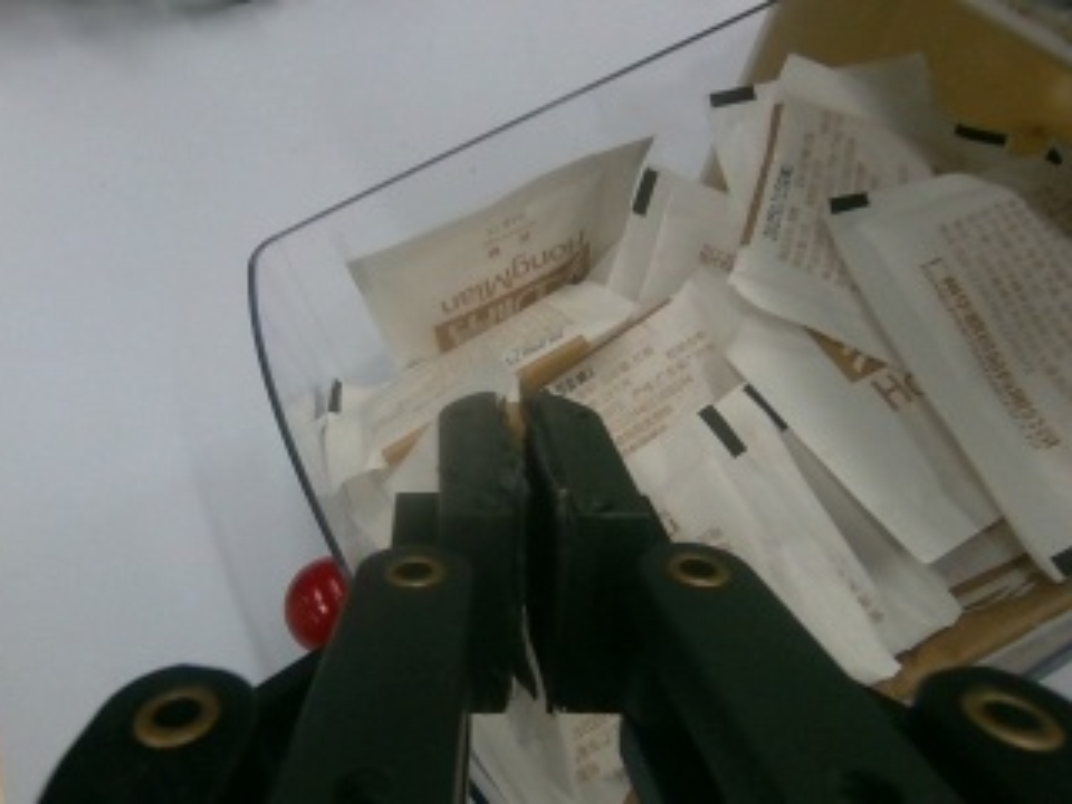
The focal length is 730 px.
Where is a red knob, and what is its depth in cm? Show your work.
Location: (313, 597)
Edges: (295, 639), (334, 561)
Size in pixels = √((334 - 295)² + (639 - 561)²) = 87 px
True size ≈ 1.6 cm
Depth = focal length · true size / size in pixels = 730 · 1.6 / 87 = 13.4 cm
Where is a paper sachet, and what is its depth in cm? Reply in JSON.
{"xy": [1006, 293], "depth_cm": 12.1}
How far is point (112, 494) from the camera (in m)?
0.173
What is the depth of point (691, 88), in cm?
15.3
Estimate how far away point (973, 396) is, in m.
0.117
